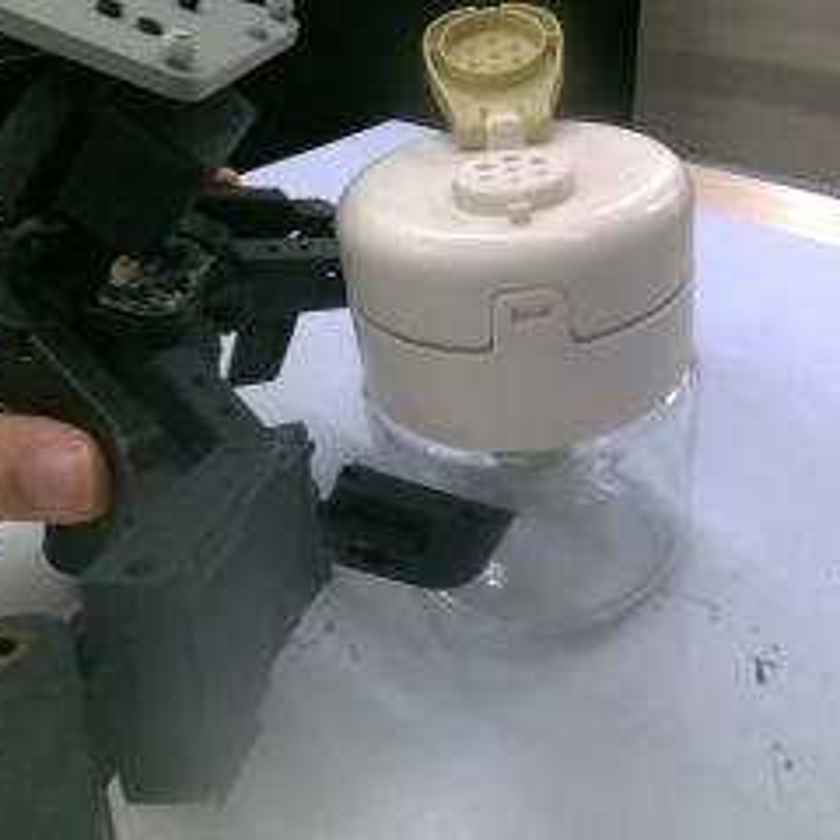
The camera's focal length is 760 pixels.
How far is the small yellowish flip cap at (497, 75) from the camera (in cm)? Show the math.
True span ≈ 3.0 cm
Edge pixels: (428, 82), (560, 70)
Apparent span = √((560 - 428)² + (82 - 70)²) = 133 px
Distance from the camera = focal length · true span / apparent span = 760 · 3.0 / 133 = 17.1 cm
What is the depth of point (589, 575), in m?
0.190
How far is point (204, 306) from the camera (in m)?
0.181
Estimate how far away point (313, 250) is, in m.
0.214
